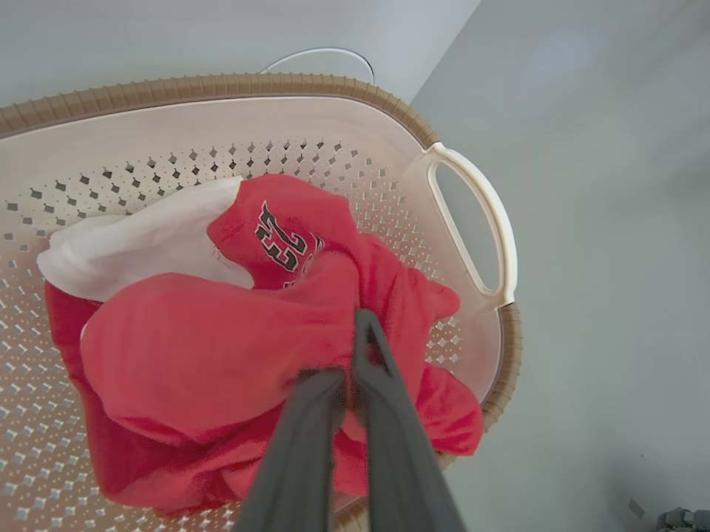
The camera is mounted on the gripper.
**depth from camera for the basket at 110,125
In cm, please. Number only.**
17.7

**So how far away from us is pixel 13,474 in this picture (cm)? Number only.**
16.3

**What's the spatial distance between pixel 262,160 and the basket at 110,125 (cm)? Number only.**
9.0

**Say the depth of pixel 49,239. In cm, please. Number only.**
21.0

**Quick one: depth of pixel 48,201 (cm)? Number only.**
19.2

**How much is the distance from pixel 21,384 to pixel 92,284 (cm)? Number only.**
6.3

**distance from camera to pixel 92,284 (cm)? Number only.**
20.6

**Estimate depth: pixel 21,384. In cm, please. Number only.**
19.1

